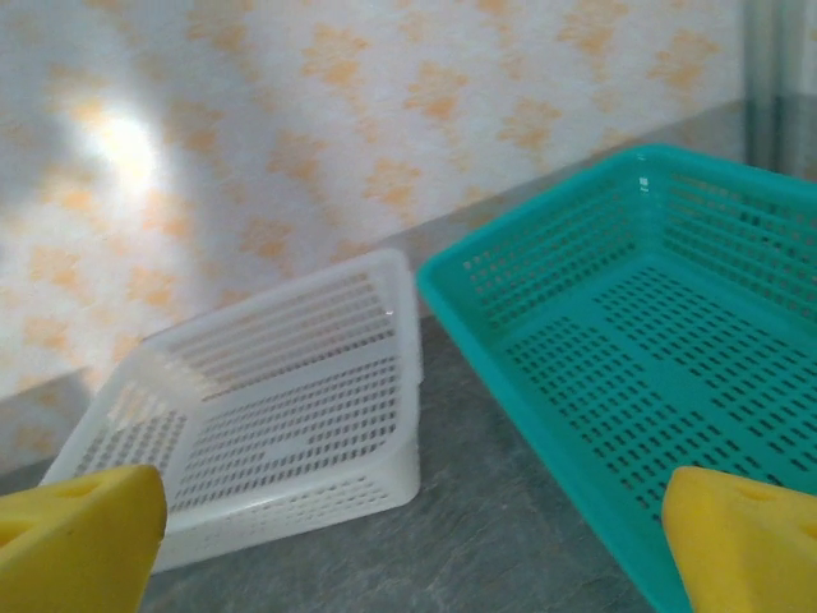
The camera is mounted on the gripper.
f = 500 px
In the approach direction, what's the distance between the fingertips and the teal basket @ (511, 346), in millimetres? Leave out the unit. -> 344
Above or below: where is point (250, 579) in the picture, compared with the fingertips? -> below
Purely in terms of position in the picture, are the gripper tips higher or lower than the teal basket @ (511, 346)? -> lower
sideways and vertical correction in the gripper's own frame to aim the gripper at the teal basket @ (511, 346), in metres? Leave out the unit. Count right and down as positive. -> 0.093, 0.176
